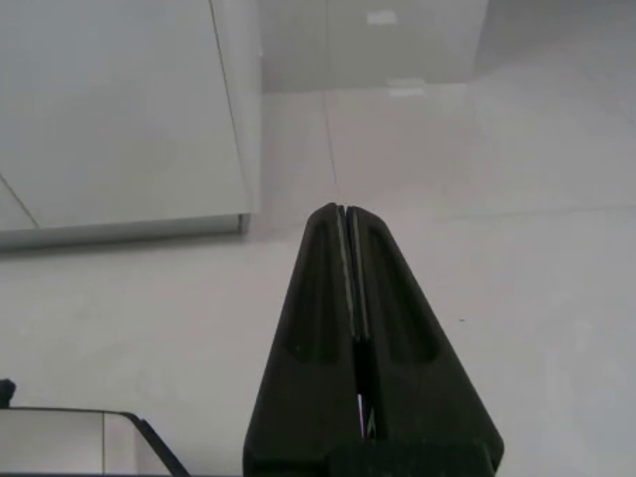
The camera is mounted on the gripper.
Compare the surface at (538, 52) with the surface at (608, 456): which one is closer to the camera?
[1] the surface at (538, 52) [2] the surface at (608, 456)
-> [2] the surface at (608, 456)
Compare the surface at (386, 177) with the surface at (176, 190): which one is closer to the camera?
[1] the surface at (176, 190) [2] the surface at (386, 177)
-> [1] the surface at (176, 190)
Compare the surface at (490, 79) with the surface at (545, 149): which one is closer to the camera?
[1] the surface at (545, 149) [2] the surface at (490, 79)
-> [1] the surface at (545, 149)
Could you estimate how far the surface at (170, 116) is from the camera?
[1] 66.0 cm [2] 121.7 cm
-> [1] 66.0 cm
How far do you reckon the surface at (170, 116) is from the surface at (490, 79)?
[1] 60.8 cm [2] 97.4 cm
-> [2] 97.4 cm
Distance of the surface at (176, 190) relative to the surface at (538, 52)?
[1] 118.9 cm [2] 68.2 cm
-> [1] 118.9 cm
